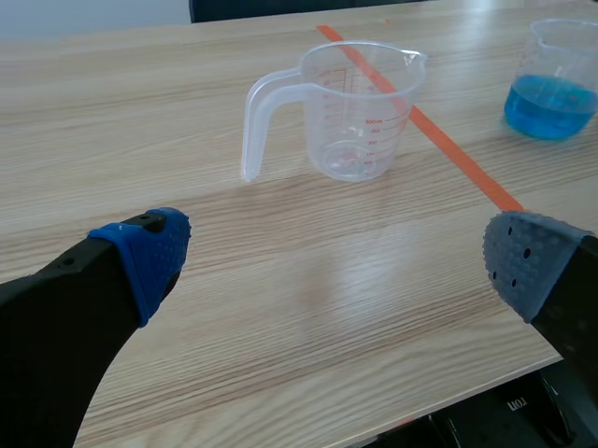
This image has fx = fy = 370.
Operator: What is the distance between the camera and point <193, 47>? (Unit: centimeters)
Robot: 50.1 cm
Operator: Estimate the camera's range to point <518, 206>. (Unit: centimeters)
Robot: 29.9 cm
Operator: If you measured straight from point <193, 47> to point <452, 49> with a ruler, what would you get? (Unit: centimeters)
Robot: 36.1 cm
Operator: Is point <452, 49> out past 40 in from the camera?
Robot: no
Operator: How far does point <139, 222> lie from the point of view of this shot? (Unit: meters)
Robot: 0.090 m
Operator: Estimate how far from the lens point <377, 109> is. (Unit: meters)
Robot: 0.247 m
